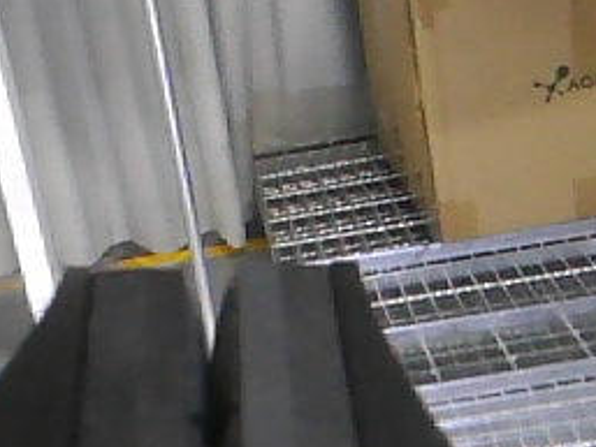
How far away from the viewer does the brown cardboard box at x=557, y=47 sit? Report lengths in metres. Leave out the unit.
1.69
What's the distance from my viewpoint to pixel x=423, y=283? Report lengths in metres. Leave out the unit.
1.79
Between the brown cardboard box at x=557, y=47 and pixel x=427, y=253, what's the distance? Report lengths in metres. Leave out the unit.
0.37
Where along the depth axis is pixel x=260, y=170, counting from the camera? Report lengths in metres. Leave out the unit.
2.23
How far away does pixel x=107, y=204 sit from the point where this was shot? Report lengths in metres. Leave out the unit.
2.34
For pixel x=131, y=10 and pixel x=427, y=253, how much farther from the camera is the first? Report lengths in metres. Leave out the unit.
0.36
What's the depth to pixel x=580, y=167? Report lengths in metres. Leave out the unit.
1.77
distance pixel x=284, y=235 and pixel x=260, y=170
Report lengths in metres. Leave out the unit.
0.32
